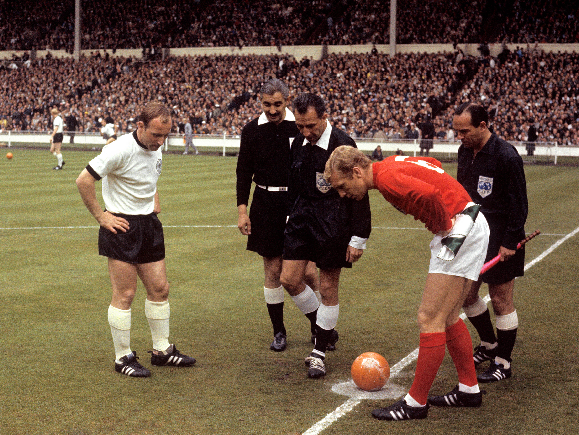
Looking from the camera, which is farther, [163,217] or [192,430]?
[163,217]

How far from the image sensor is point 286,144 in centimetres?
622

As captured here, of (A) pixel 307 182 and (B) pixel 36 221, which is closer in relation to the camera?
(A) pixel 307 182

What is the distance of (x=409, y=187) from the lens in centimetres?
428

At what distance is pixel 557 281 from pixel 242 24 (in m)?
44.7

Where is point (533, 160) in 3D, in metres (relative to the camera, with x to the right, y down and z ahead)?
(10.74, -2.49, 31.32)

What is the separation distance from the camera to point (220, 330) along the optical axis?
6706 millimetres

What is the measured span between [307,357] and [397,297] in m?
2.60

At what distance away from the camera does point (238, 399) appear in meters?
4.96

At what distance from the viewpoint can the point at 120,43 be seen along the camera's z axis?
53440mm

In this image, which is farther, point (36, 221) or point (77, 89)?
point (77, 89)

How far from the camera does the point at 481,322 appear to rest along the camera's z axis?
574cm

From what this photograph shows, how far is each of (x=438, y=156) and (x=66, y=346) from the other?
92.0 ft

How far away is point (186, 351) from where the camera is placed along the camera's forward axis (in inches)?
239

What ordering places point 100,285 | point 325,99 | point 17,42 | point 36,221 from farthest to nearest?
point 17,42 > point 325,99 > point 36,221 > point 100,285

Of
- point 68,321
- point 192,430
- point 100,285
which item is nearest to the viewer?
point 192,430

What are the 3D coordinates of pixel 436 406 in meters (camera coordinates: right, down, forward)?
(1.02, 1.31, 4.92)

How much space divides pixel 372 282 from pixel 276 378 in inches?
140

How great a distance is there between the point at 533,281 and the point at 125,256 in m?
5.58

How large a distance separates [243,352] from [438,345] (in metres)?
2.00

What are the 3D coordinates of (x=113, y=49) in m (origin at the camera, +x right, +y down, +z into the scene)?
(-13.20, -12.62, 52.87)

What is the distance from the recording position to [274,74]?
45.4m

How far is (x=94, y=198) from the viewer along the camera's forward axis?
207 inches
